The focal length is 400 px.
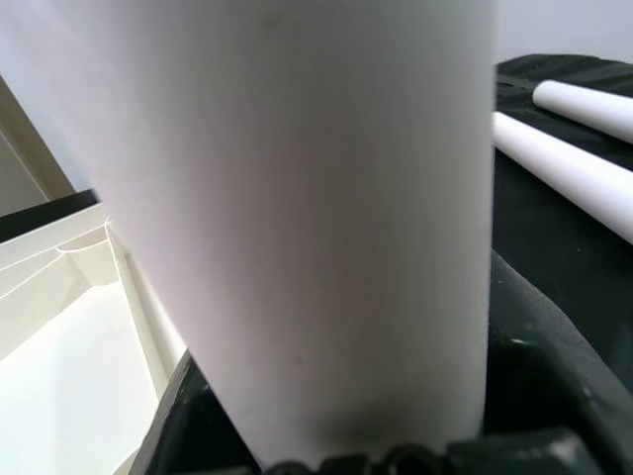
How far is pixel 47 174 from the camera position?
0.48 meters

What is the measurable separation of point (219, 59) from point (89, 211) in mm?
293

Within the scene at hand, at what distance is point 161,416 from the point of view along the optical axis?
66mm

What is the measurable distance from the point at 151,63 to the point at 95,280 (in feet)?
0.88

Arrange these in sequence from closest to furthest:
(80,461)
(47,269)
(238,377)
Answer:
(238,377), (80,461), (47,269)

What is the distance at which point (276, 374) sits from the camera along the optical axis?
2.47 inches

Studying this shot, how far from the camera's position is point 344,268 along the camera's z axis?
0.174 ft

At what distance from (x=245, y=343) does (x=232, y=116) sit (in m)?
0.03

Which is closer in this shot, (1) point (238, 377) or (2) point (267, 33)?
(2) point (267, 33)

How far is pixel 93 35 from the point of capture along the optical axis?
4.2 centimetres

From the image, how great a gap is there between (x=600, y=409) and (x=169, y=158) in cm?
6.9

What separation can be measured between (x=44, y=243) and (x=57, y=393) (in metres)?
0.14

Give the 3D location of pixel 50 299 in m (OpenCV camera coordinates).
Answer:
(-0.169, 0.042, 0.253)

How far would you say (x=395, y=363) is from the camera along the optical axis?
6.2 centimetres

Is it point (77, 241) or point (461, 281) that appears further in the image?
point (77, 241)

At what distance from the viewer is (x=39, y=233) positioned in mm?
293

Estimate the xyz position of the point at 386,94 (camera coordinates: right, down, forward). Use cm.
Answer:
(0.8, -1.6, 4.6)

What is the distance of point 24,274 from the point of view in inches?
10.61

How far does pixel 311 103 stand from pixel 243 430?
0.178 ft

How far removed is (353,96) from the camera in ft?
0.15

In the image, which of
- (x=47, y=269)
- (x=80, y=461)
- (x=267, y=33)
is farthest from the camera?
(x=47, y=269)

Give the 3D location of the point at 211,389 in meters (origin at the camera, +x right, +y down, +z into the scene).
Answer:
(-0.018, 0.026, 0.067)

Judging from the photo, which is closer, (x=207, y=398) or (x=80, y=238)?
(x=207, y=398)
